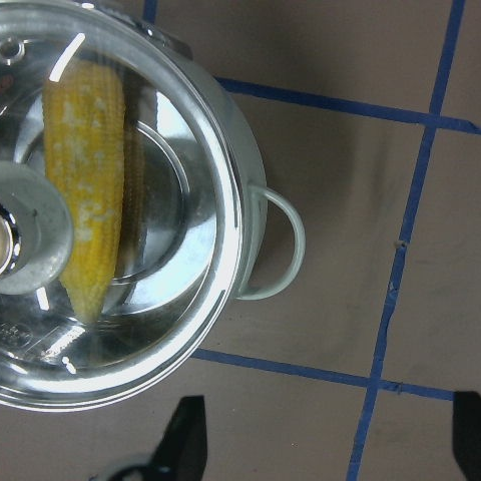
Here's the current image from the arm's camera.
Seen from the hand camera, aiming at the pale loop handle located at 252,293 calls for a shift up.
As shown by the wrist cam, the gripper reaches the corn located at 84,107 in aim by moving up.
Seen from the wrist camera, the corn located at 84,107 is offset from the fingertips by 147mm to the left.
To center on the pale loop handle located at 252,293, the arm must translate left.
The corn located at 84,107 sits 298mm from the camera.
